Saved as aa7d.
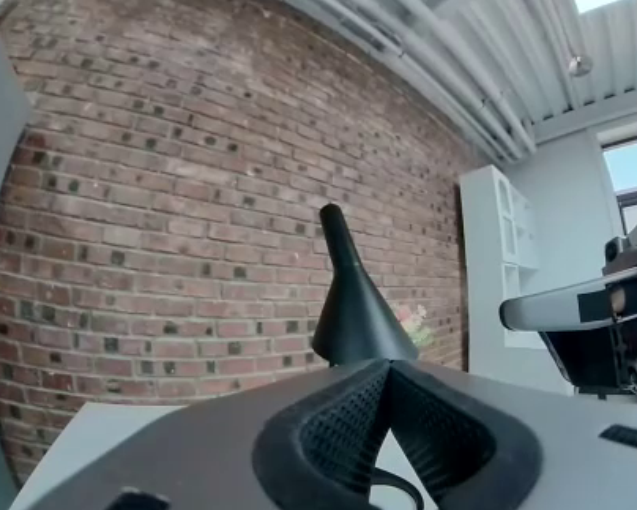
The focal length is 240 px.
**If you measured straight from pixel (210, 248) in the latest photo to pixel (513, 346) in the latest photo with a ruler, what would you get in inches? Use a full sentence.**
The Euclidean distance from pixel (210, 248) in the latest photo to pixel (513, 346) in the latest photo measures 59.7 inches.

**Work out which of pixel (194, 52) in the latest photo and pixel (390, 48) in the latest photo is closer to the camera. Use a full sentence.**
The nearer to the camera, of pixel (194, 52) in the latest photo and pixel (390, 48) in the latest photo, is pixel (194, 52) in the latest photo.

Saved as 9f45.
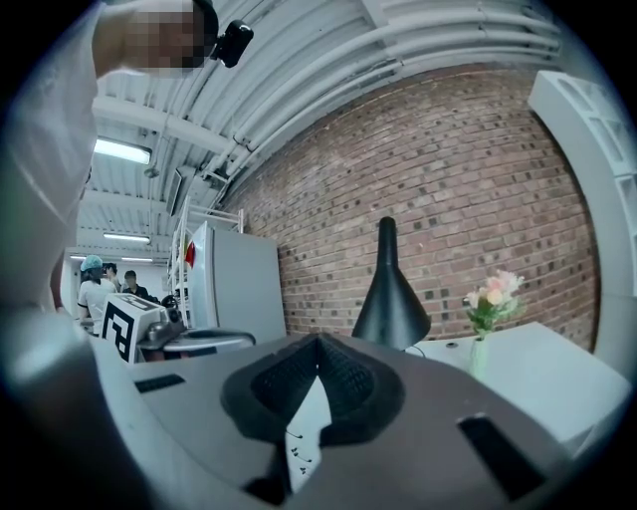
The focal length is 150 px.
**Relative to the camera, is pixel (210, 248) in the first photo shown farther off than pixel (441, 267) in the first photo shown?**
no

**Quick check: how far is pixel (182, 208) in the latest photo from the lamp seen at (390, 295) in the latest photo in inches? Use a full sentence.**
Measured point to point, pixel (182, 208) in the latest photo and the lamp seen at (390, 295) in the latest photo are 127.2 inches apart.

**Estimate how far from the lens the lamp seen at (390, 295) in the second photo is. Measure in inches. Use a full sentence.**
The z-distance from the camera to the lamp seen at (390, 295) in the second photo is 9.4 inches.

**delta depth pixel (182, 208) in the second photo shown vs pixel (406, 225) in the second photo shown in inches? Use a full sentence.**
Measured from the camera, pixel (182, 208) in the second photo shown sits behind pixel (406, 225) in the second photo shown by 52.2 inches.

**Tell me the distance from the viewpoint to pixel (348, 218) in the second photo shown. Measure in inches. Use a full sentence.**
The camera sees pixel (348, 218) in the second photo shown at a depth of 35.6 inches.

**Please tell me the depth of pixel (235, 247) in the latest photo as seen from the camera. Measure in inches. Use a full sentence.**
The camera sees pixel (235, 247) in the latest photo at a depth of 33.7 inches.

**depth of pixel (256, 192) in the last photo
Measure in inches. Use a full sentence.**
The camera is separated from pixel (256, 192) in the last photo by 60.8 inches.

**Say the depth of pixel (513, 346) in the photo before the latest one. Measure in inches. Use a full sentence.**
The camera sees pixel (513, 346) in the photo before the latest one at a depth of 39.3 inches.

